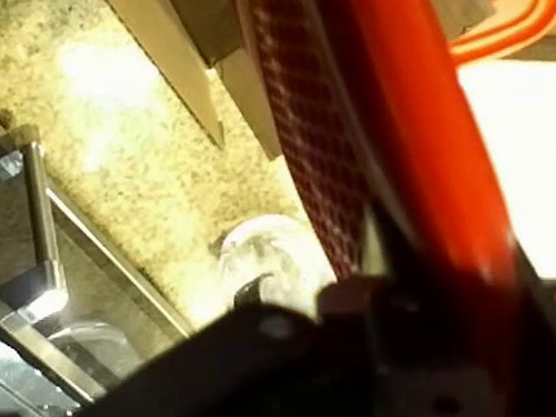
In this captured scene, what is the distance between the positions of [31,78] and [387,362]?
780 millimetres

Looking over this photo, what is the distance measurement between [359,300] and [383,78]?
1.26 inches

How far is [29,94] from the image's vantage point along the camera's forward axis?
85.3 cm

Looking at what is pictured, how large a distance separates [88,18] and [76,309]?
0.25m

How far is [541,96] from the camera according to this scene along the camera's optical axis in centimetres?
104.9

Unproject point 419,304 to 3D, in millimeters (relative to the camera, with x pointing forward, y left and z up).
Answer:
(132, -20, -13)

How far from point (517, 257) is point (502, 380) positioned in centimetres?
1.8

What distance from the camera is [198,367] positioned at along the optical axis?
0.372 ft

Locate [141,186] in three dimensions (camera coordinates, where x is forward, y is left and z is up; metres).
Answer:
(0.953, 0.138, 0.023)

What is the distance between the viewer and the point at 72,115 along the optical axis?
0.88 metres

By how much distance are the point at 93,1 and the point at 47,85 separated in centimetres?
9.3

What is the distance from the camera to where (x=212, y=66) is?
599mm

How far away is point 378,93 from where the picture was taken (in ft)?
0.45

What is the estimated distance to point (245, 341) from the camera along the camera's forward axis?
118 mm

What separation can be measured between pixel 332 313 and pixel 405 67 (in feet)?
0.12

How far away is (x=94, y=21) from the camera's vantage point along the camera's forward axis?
826 mm

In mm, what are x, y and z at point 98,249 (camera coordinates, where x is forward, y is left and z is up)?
(910, 172, -39)

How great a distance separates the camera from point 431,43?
0.451 ft
